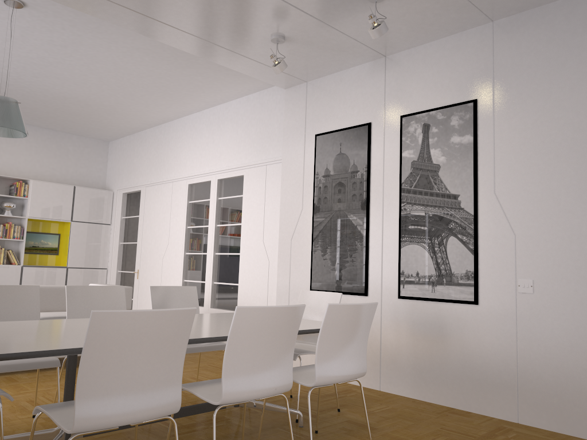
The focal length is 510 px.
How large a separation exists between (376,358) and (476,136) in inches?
89.4

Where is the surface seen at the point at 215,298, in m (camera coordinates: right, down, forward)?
(-1.10, 1.26, 7.17)

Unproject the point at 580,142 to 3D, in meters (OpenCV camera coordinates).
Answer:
(2.16, -0.50, 3.83)

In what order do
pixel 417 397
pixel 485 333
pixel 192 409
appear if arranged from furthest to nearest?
pixel 417 397 → pixel 485 333 → pixel 192 409

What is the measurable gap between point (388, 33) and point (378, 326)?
2781 mm

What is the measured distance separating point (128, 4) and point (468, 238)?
3.55 meters

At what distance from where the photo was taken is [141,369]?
2.11 meters

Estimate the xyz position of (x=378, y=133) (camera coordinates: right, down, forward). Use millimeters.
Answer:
(868, -777, 5183)

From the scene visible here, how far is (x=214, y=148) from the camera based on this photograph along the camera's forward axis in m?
7.50

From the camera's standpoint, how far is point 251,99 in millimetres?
7007

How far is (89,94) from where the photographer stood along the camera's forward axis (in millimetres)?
7281

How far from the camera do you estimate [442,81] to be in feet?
15.5

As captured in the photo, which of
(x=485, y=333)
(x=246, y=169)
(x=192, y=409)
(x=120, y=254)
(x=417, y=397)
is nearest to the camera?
(x=192, y=409)

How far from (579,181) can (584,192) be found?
0.09m

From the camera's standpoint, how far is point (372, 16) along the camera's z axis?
4.00m

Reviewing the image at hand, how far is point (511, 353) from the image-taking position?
401 centimetres

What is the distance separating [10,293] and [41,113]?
5636 mm

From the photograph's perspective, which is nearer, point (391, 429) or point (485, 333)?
point (391, 429)

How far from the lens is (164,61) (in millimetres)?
6012

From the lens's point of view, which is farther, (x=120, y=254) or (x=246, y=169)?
(x=120, y=254)

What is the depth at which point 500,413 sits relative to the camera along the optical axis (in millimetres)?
4020

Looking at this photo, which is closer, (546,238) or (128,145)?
(546,238)

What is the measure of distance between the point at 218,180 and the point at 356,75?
9.16 feet
